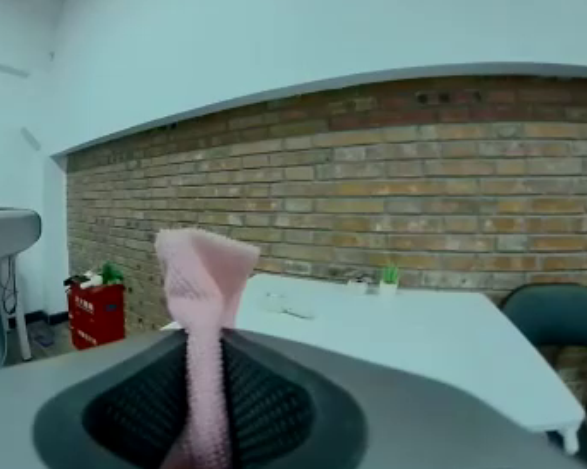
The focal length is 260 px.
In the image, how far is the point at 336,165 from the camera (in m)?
0.921

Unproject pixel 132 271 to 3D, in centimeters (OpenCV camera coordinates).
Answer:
(-90.4, 24.0, 129.5)

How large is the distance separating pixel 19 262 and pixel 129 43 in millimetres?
1819

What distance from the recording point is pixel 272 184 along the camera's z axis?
995 millimetres

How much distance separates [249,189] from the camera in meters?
1.028

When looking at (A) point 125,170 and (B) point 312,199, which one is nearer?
(B) point 312,199

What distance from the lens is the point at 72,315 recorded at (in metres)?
1.276

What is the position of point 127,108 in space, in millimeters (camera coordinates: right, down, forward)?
(-799, -631, 1005)

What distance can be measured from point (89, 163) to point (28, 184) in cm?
63.3

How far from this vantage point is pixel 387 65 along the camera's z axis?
69.8cm

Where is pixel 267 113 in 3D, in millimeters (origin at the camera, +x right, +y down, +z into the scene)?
(-83, -476, 964)

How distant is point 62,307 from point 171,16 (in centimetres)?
229.8

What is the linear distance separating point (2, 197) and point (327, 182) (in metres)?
2.197

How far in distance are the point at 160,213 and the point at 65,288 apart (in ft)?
4.435

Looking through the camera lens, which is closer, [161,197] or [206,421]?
[206,421]

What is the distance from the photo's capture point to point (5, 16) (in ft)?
2.428

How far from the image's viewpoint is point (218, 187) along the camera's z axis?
1.068m

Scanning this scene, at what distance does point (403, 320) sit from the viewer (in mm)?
668

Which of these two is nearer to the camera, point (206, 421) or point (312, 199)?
point (206, 421)

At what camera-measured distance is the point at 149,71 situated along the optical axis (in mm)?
934

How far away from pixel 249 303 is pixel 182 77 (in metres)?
0.931
